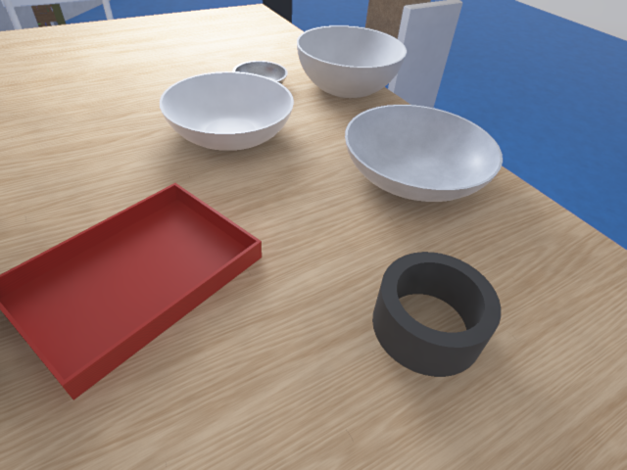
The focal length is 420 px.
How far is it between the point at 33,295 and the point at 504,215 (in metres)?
0.52

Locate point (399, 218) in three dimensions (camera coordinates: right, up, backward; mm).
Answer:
(104, 20, -507)

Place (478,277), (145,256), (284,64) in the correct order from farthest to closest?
(284,64) > (145,256) > (478,277)

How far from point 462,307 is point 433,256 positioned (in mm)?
58

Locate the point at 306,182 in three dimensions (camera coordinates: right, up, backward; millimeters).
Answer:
(-10, 68, -548)

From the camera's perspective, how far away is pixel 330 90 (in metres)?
0.69

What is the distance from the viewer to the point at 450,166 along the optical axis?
0.58 m

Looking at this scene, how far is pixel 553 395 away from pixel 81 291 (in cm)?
43.3

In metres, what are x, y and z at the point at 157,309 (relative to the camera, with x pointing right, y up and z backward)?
(-0.145, -0.069, -0.389)

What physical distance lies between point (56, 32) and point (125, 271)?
711 mm

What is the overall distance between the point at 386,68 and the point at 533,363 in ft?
1.56

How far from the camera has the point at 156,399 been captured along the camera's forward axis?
0.33 metres

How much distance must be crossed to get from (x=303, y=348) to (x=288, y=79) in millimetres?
549

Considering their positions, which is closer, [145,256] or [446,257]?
[446,257]

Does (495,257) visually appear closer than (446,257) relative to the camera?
No

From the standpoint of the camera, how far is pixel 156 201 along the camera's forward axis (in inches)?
18.83

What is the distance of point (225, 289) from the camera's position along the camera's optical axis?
1.362ft

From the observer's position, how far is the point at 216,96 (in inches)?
25.69

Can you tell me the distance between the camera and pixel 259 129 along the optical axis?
1.747 ft

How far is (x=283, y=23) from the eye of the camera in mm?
983

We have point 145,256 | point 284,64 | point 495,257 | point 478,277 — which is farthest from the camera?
point 284,64

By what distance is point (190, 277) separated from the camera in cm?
41.9

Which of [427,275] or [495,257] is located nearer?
[427,275]
